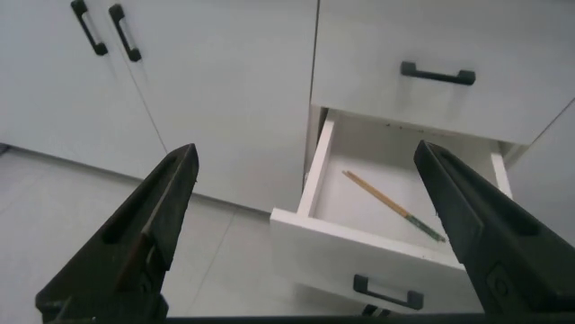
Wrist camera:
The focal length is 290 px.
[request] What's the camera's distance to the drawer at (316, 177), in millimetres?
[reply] I'd say 496 millimetres.
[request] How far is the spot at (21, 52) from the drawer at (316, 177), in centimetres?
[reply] About 69.9 centimetres apart.
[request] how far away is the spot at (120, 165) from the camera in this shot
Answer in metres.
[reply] 0.888 metres from the camera.
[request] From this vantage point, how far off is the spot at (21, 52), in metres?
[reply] The depth is 0.637 metres.
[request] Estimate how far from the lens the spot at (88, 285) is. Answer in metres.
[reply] About 0.067 metres from the camera.
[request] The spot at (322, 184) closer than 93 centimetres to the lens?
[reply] Yep
